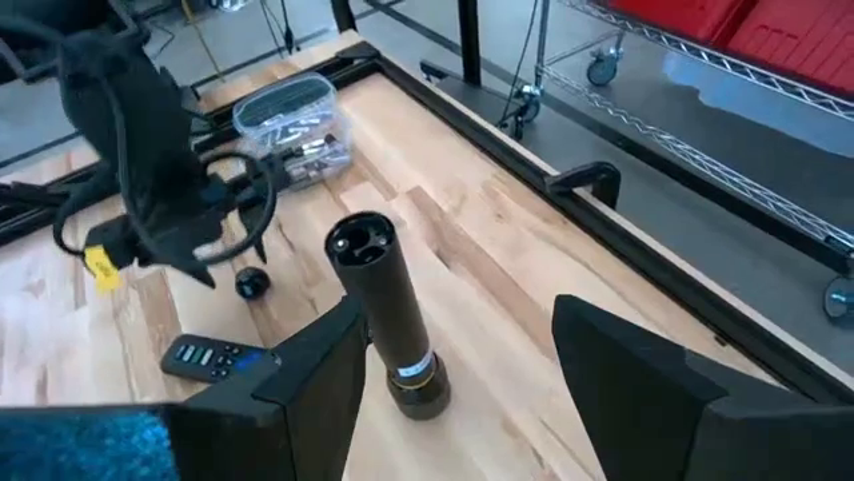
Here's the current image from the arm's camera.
<question>Which side of the fingers is the cylinder at (363, 246) on, and how far over?</question>
<answer>0.041 m left</answer>
<question>Depth of the cylinder at (363, 246) from the viewer?</question>
<answer>0.216 m</answer>
